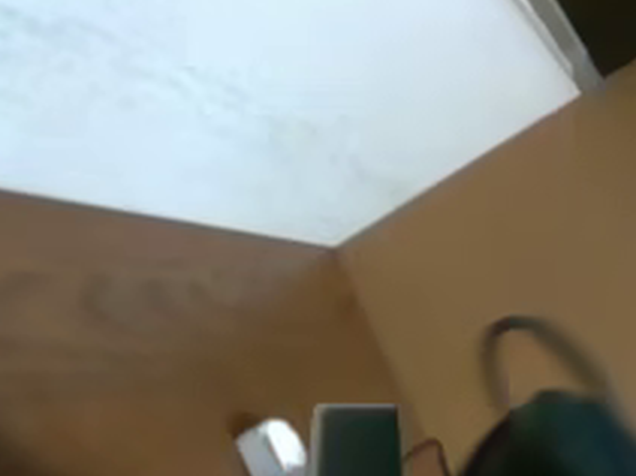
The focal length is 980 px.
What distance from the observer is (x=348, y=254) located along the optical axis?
4.119ft

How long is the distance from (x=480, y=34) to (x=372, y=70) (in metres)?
0.11

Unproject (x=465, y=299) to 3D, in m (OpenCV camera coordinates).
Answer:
(0.180, 0.075, 1.176)

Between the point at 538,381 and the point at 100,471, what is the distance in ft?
2.08

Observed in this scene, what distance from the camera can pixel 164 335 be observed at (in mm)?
790

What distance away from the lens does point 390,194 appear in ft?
3.78

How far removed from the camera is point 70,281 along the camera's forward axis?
28.32 inches

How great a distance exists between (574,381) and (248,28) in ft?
2.12

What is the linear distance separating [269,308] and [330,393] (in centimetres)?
10.9

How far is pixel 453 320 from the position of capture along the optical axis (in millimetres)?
1180

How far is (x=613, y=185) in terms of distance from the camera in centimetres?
110.5

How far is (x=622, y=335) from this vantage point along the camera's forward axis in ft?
3.57

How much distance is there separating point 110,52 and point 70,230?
7.68 inches

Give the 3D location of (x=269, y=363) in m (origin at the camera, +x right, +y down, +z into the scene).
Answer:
(-0.044, 0.119, 0.930)

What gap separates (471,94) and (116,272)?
0.40 meters

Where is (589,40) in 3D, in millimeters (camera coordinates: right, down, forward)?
(326, -236, 1164)

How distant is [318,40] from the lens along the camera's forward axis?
707 millimetres

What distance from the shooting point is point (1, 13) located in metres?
0.52
